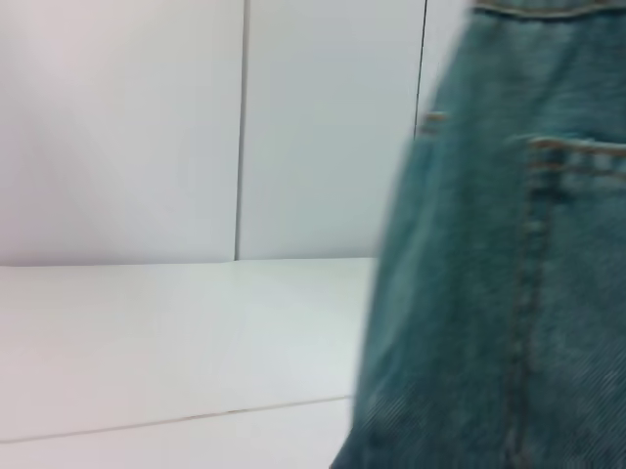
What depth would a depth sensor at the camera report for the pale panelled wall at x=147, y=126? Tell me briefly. Roughly 0.981 m from the viewpoint.
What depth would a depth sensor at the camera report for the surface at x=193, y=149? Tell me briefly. Roughly 1.017 m from the viewpoint.
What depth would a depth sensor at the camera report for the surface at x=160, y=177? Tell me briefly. Roughly 1.002 m from the viewpoint.
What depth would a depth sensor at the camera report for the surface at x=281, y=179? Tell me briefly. Roughly 1.095 m from the viewpoint.
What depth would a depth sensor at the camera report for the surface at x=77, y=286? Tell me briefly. Roughly 0.818 m from the viewpoint.
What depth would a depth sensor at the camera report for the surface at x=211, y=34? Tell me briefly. Roughly 1.002 m from the viewpoint.
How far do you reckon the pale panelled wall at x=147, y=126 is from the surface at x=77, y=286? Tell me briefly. Looks like 0.303 m.
